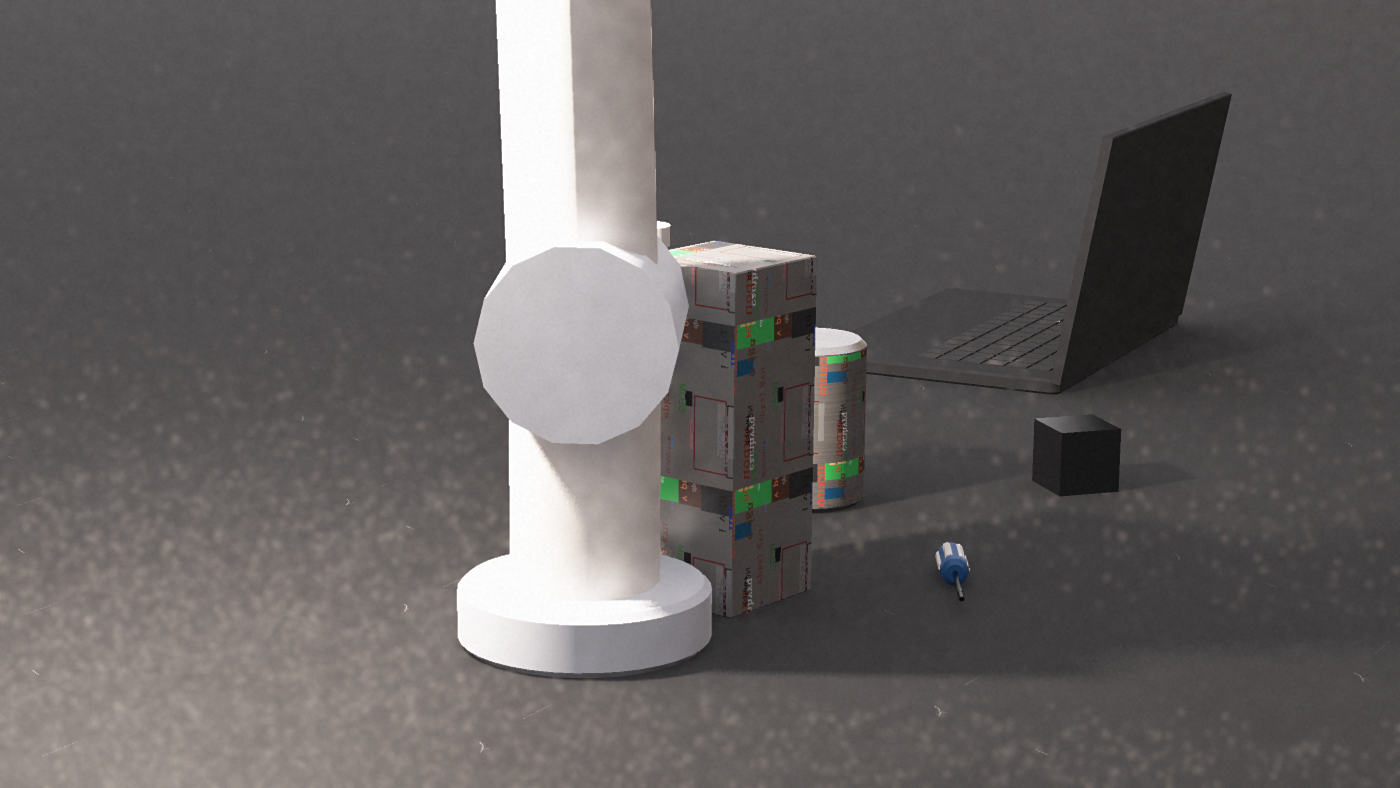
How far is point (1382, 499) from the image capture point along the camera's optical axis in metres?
1.920

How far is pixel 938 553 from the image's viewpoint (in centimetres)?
173.8

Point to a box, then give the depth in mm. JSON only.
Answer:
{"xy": [742, 425], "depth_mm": 1627}

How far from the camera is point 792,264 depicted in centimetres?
164.1

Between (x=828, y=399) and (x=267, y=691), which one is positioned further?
(x=828, y=399)

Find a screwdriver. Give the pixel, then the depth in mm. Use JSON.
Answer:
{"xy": [953, 566], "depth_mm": 1707}

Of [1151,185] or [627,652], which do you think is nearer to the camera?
[627,652]

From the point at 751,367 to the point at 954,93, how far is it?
2519 mm

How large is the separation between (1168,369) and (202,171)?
1389 mm

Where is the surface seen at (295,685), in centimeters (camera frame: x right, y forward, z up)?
(-21.5, 152.4, -15.5)

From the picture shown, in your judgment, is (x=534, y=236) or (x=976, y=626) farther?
(x=976, y=626)

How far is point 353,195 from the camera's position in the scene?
3.137 metres

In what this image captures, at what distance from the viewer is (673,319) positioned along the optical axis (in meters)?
1.507

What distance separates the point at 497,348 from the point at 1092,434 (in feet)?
1.807

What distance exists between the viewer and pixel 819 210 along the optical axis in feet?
10.064

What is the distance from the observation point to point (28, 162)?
335.3cm

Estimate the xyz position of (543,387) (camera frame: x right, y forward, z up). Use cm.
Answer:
(-8.3, 151.4, 0.3)

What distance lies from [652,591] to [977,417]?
61.6 centimetres

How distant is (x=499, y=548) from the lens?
1.784 meters
